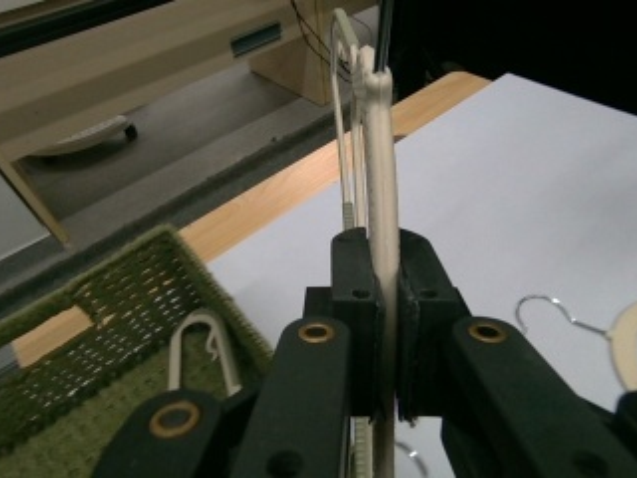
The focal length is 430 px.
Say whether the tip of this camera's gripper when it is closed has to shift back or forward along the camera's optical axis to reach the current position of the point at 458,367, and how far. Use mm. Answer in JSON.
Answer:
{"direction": "back", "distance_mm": 45}

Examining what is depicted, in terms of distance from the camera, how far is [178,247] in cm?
35.7

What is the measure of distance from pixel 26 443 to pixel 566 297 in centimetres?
49.9

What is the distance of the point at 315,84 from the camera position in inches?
70.54

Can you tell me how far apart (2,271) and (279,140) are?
3.344 feet

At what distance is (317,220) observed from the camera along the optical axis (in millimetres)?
522

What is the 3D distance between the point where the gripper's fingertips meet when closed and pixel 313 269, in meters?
0.357

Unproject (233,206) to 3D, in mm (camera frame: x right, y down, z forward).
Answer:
(-113, -44, 582)

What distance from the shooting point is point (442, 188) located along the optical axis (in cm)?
53.6

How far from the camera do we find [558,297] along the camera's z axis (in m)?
0.411

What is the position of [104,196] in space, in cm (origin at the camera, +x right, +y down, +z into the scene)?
(-76.9, -15.4, 157.5)

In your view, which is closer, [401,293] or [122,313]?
[401,293]

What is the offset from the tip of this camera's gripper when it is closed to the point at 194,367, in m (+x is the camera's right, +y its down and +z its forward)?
(-0.127, 0.110, 0.285)

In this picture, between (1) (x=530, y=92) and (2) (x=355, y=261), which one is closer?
(2) (x=355, y=261)

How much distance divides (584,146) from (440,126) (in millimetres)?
192

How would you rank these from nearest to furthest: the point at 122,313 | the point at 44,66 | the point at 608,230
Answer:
the point at 122,313 → the point at 608,230 → the point at 44,66

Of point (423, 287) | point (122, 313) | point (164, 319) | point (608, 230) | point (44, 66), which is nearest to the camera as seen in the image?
point (423, 287)

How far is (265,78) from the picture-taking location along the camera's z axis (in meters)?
2.064

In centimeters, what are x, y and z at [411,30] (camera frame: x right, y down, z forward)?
(31.4, -70.4, 144.7)

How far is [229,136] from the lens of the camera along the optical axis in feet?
5.752

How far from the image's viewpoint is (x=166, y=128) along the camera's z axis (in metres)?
1.855

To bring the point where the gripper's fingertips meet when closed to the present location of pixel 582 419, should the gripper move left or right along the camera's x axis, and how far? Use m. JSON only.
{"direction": "right", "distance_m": 0.019}

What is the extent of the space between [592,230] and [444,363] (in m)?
0.477

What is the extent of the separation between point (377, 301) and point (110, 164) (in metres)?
1.851

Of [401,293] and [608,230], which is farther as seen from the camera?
[608,230]

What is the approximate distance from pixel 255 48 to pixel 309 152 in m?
0.406

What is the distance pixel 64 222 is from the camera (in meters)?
1.500
